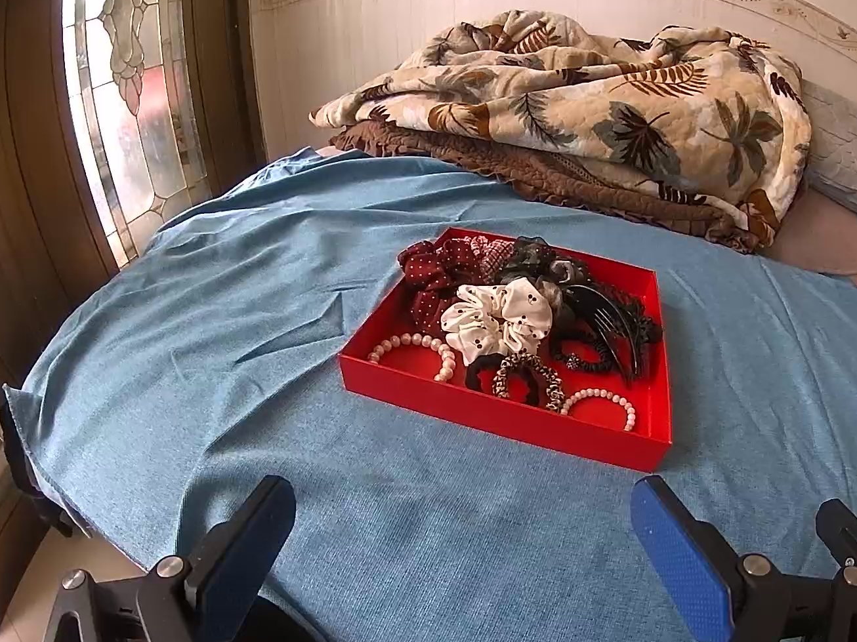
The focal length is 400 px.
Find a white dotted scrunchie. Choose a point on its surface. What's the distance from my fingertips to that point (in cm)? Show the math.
Where the fingertips would meet: pixel (463, 467), depth ≈ 13.1 cm
White dotted scrunchie: pixel (501, 320), depth ≈ 32.8 cm
Ahead = object depth - fingertip depth = 32.8 - 13.1 = 19.7 cm
Right of the fingertips ≈ 3.0 cm
Down from the fingertips ≈ -6.9 cm
Straight-line distance = √(ahead² + right² + down²) = √(19.7² + 3.0² + (-6.9)²) = 21.1 cm
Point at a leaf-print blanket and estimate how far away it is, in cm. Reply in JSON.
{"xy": [573, 107], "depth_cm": 52.2}
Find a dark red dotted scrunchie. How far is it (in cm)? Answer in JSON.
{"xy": [428, 274], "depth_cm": 34.0}
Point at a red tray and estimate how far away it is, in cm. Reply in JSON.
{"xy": [507, 428], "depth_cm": 26.9}
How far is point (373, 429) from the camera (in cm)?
27.4
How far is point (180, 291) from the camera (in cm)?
39.8
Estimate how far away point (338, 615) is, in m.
0.18
